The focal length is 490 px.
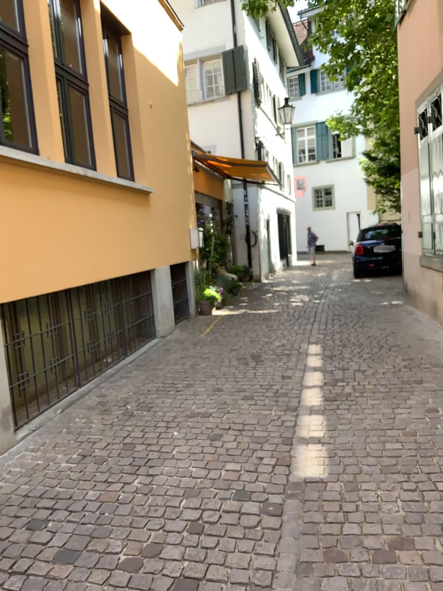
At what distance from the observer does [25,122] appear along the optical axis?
163 inches

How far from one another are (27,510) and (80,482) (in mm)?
335

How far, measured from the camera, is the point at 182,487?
2.80 meters

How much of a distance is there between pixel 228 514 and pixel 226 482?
1.05 feet

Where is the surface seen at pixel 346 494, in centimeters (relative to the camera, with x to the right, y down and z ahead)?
(66, 106, 263)

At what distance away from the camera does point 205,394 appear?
14.4 ft

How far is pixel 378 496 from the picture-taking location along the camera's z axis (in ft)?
8.44

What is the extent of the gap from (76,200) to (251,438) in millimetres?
2739

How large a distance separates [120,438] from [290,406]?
1372 millimetres

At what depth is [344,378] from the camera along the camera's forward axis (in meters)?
4.56

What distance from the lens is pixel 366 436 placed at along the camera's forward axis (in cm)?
329

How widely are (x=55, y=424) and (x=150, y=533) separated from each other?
1.72m

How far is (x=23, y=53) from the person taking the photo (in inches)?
165

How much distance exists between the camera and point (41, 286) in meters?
3.95

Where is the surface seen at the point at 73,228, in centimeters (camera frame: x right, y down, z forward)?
(-136, -60, 454)

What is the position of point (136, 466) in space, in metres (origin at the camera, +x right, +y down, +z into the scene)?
(-0.54, 1.07, 3.08)

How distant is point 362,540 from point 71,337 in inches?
130

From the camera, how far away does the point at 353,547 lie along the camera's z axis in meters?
2.21
